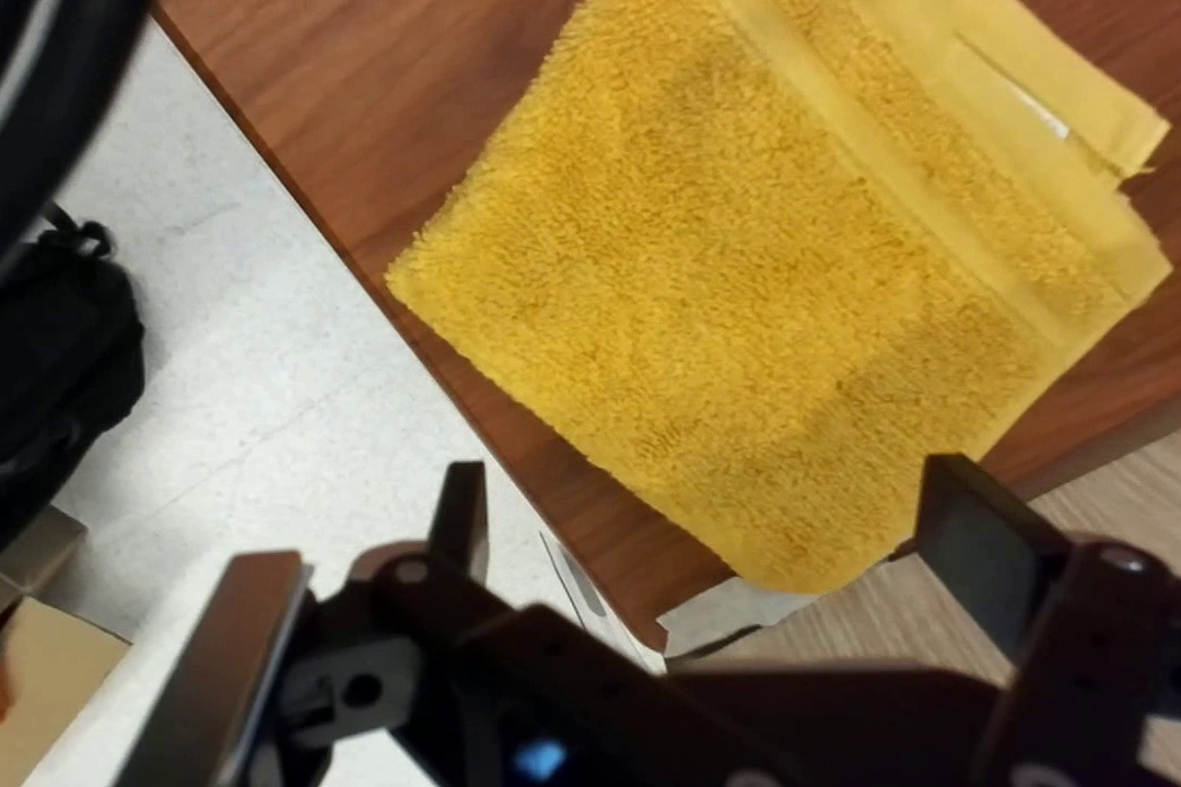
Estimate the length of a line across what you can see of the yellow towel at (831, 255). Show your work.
True size ≈ 17.5 cm
Endpoints: (559, 41), (1025, 407)
Size in the image = √((1025 - 559)² + (407 - 41)²) = 593 px
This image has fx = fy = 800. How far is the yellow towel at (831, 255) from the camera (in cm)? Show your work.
Depth = focal length · true size / size in the image = 800 · 17.5 / 593 = 23.6 cm
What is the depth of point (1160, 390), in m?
0.280
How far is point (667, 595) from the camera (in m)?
0.311
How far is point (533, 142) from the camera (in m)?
0.230
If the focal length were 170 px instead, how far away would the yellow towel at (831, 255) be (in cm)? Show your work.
Depth = focal length · true size / size in the image = 170 · 17.5 / 593 = 5.0 cm
